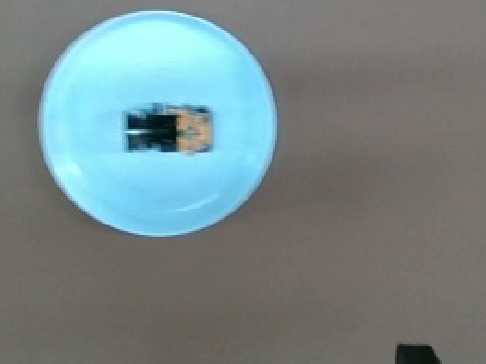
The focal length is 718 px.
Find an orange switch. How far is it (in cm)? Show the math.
Location: (170, 130)
Endpoints: (126, 130), (211, 130)
Size in the image = 211 − 126 = 85 px
Physical size ≈ 7.1 cm
Distance = focal length × physical size ÷ size in the image = 718 × 7.1 ÷ 85 = 60.0 cm
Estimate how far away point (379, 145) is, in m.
0.606
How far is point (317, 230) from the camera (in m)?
0.617
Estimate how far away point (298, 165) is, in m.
0.605
